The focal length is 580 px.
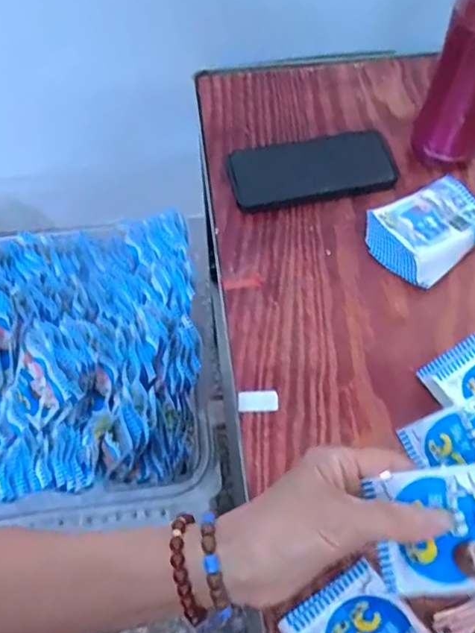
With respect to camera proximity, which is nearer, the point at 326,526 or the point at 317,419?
the point at 326,526

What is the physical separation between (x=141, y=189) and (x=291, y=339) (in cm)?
94.1

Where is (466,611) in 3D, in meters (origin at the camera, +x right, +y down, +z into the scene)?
(0.151, 0.195, 0.380)

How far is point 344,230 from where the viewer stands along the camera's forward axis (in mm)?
574

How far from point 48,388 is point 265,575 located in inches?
13.93

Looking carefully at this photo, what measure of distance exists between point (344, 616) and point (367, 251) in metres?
0.321

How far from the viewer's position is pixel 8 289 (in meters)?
0.635

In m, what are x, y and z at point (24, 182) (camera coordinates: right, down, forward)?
(-0.446, -0.280, 1.207)

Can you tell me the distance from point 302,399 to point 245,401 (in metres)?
0.047

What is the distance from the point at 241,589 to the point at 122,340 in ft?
1.111

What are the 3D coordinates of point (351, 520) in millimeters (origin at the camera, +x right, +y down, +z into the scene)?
(61, 109, 307)

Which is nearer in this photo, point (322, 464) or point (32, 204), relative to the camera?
point (322, 464)

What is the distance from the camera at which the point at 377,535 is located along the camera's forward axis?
1.006 ft

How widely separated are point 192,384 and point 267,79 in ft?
1.301

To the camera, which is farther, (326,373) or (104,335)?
(104,335)

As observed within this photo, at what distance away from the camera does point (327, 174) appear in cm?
60.2

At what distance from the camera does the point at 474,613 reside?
378 millimetres

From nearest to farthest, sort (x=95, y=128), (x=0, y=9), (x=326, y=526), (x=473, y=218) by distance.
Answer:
(x=326, y=526) → (x=473, y=218) → (x=0, y=9) → (x=95, y=128)

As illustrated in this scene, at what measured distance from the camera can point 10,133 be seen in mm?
1059

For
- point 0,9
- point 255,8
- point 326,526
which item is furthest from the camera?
point 255,8

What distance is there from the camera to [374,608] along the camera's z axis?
14.51 inches

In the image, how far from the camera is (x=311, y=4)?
1.009m

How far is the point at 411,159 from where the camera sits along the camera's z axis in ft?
2.044
